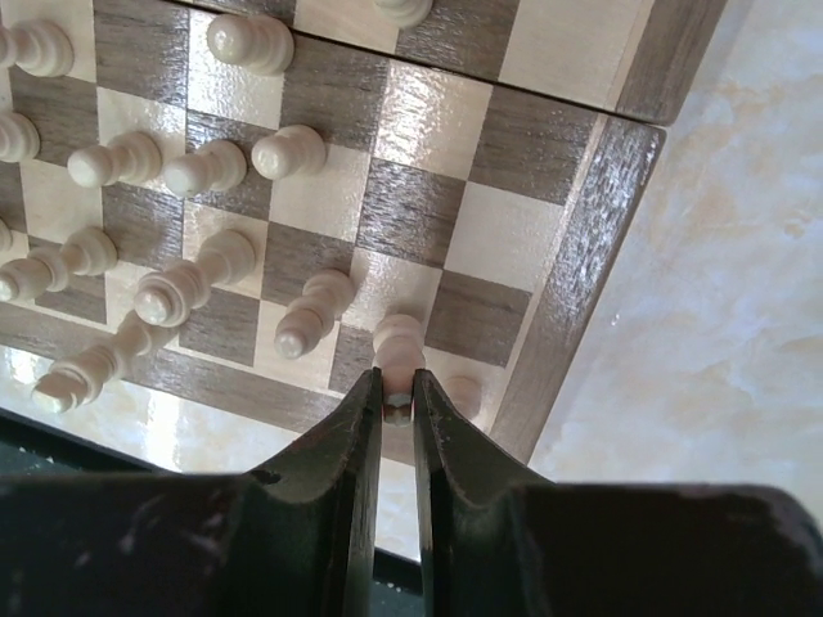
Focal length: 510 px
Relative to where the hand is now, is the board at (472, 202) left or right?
right

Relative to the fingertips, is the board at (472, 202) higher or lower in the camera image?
Higher

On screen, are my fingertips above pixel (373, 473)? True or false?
True

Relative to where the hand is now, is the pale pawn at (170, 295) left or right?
left

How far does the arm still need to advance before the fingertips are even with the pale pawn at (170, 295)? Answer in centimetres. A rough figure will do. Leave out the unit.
1

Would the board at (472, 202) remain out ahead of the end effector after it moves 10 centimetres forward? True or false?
False

